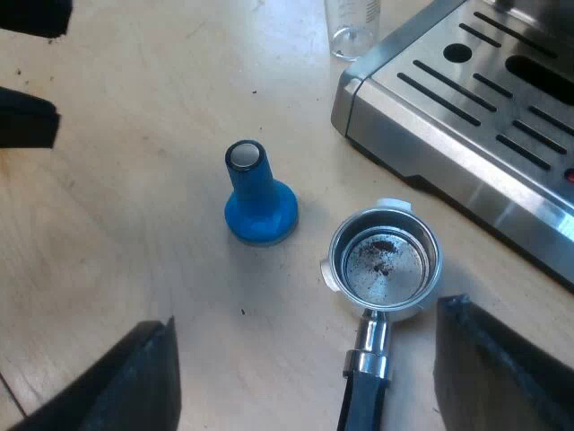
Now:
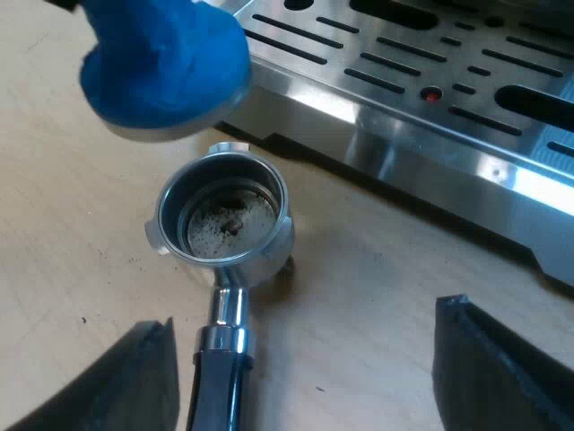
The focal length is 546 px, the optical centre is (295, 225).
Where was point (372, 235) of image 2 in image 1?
[493, 281]
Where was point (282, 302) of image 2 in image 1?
[408, 328]
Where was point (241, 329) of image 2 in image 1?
[384, 357]
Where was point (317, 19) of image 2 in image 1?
[473, 75]
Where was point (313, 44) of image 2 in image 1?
[469, 102]
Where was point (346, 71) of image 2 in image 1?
[498, 137]
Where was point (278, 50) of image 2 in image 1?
[436, 104]
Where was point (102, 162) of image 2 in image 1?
hidden
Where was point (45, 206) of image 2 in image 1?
[208, 202]
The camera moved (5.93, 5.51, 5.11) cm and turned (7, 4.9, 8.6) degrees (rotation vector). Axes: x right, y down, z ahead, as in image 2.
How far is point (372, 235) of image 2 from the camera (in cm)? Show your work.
Same point in image 1: (493, 281)
Lens distortion: small
Without the rotation = (493, 281) rotated by (-7, -4.9, -8.6) degrees = (456, 320)
Shift in y = 320 − 235 = 85 px
Pixels from centre = 320 − 225 = 95 px
Depth = (focal length × move down − pixels from centre × move ahead) / shift = (546 × 5.51 − 95 × 5.11) / 85 = (3008.46 − 485.45) / 85 = 2523.01 / 85 = 29.7 cm
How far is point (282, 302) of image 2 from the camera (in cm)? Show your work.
Same point in image 1: (408, 328)
Lens distortion: small
Without the rotation = (408, 328) rotated by (-7, -4.9, -8.6) degrees = (382, 382)
Shift in x = 382 − 282 = 100 px
Pixels from centre = 382 − 295 = 87 px
Depth = (focal length × move right − pixels from centre × move ahead) / shift = (546 × 5.93 − 87 × 5.11) / 100 = (3237.78 − 444.57) / 100 = 2793.21 / 100 = 27.9 cm
